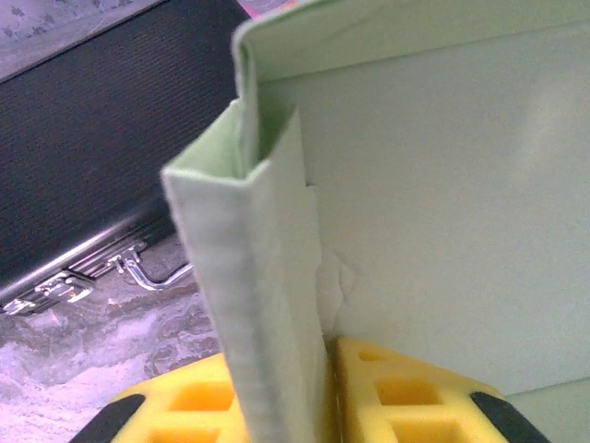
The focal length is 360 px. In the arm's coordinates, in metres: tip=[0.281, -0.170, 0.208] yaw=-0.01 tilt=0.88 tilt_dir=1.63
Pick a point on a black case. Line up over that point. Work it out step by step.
Black case: at (95, 117)
Where the gripper would land: (304, 358)
Gap right in the picture: about -0.182 m
Gap up in the picture: about 0.196 m
Picture right, in the arm's axes = (cos(yaw), sin(yaw)) = (cos(-0.01), sin(-0.01)) = (1.000, -0.010)
Picture up, in the arm's axes = (-sin(yaw), cos(yaw)) = (0.010, 1.000)
Move = gap right * picture right + gap up * picture up = -0.182 * (1.000, -0.010) + 0.196 * (0.010, 1.000) = (-0.180, 0.198) m
New position = tip + move = (0.281, -0.170) + (-0.180, 0.198) = (0.101, 0.028) m
Length of the move = sqrt((-0.180)^2 + 0.198^2) = 0.268 m
Lined up before the move (within 0.02 m)? 0.268 >= 0.02, so no
